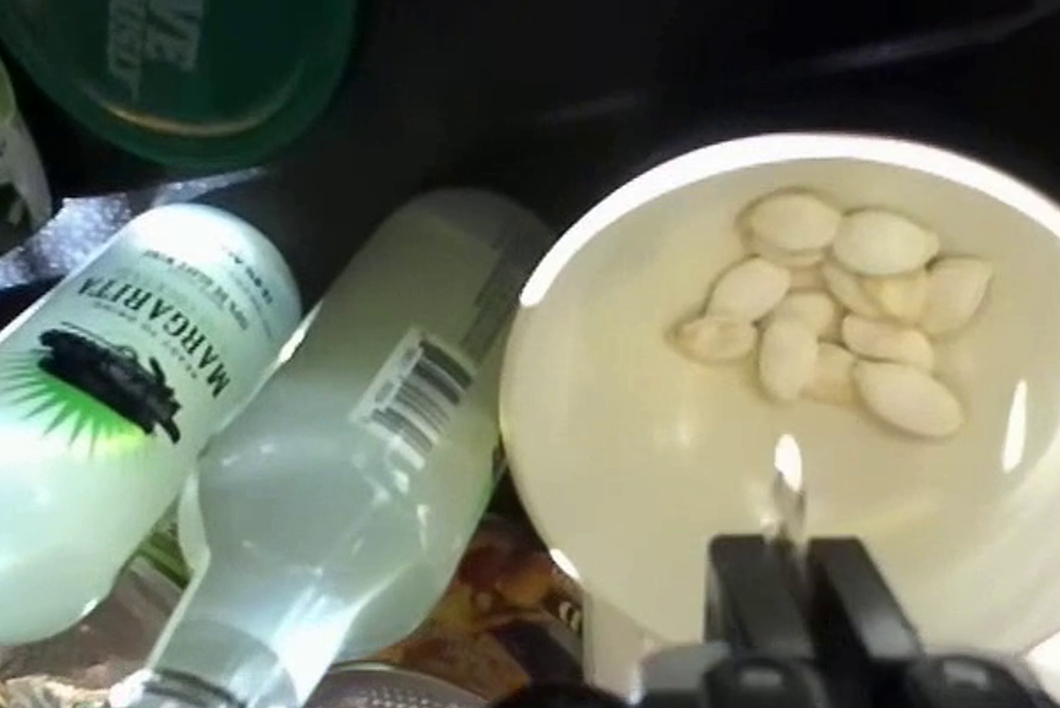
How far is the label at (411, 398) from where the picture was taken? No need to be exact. Looks like 0.22 metres.
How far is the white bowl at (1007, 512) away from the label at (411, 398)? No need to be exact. Looks like 0.12 metres.
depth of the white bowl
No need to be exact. 0.25 metres from the camera.
